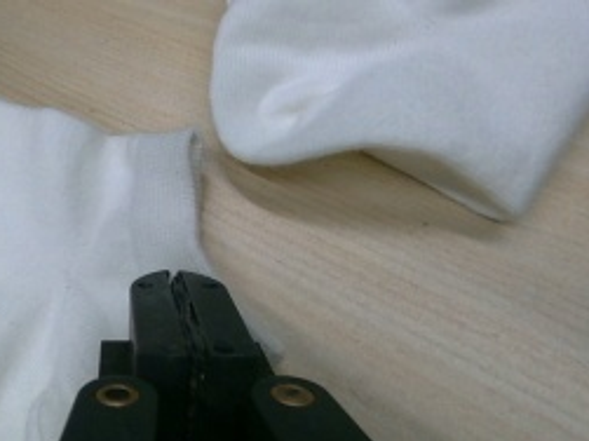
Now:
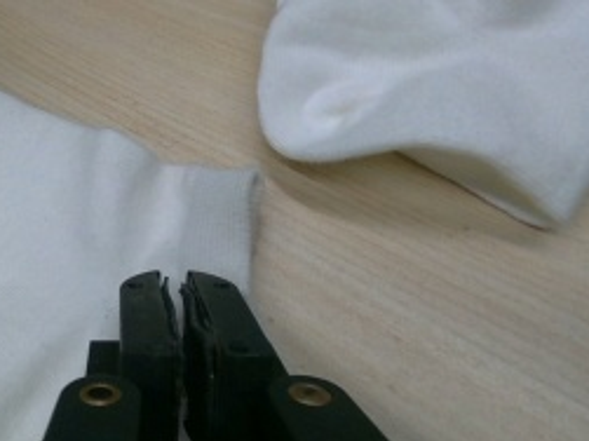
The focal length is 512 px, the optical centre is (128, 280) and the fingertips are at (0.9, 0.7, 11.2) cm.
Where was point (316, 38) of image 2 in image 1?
[267, 34]
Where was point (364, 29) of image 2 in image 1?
[315, 23]
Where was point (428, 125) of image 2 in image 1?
[379, 123]
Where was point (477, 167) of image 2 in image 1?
[431, 164]
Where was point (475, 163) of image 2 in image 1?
[428, 159]
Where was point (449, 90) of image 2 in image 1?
[400, 85]
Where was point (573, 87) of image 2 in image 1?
[524, 76]
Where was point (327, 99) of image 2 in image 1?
[281, 98]
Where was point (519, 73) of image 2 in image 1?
[471, 63]
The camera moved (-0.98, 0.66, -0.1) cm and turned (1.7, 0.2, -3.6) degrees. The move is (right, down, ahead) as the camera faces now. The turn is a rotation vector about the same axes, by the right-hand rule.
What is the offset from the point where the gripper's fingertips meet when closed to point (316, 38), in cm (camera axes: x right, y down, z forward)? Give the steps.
Match in image 1: (267, 34)
Lens distortion: small
Corrected for the turn = (267, 34) rotated by (-1.7, -0.2, 3.6) degrees = (278, 62)
Shift in x = 278 − 316 = -38 px
Pixels from centre = 278 − 128 = 150 px
Depth = (focal length × move right − pixels from centre × move ahead) / shift = (512 × (-0.98) − 150 × (-0.1)) / (-38) = (-501.76 − (-15)) / (-38) = -486.76 / (-38) = 12.8 cm
Right of the camera = (x − centre x) × depth / focal length = (316 − 128) × 12.8 / 512 = 4.7 cm
Down from the camera = (y − centre y) × depth / focal length = (38 − 280) × 12.8 / 512 = -6.1 cm
From the fingertips = (right, down, depth) − fingertips = (4.7, -6.1, 12.8) − (0.9, 0.7, 11.2) = (3.8, -6.8, 1.6) cm
Is that point where the fingertips would close? no
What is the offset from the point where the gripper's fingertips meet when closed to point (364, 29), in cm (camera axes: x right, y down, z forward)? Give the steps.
Match in image 1: (315, 23)
Lens distortion: small
Corrected for the turn = (315, 23) rotated by (-1.7, -0.2, 3.6) degrees = (325, 54)
Shift in x = 325 − 364 = -39 px
Pixels from centre = 325 − 128 = 197 px
Depth = (focal length × move right − pixels from centre × move ahead) / shift = (512 × (-0.98) − 197 × (-0.1)) / (-39) = (-501.76 − (-19.7)) / (-39) = -482.06 / (-39) = 12.4 cm
Right of the camera = (x − centre x) × depth / focal length = (364 − 128) × 12.4 / 512 = 5.7 cm
Down from the camera = (y − centre y) × depth / focal length = (29 − 280) × 12.4 / 512 = -6.1 cm
From the fingertips = (right, down, depth) − fingertips = (5.7, -6.1, 12.4) − (0.9, 0.7, 11.2) = (4.8, -6.8, 1.2) cm
Is that point where the fingertips would close? no
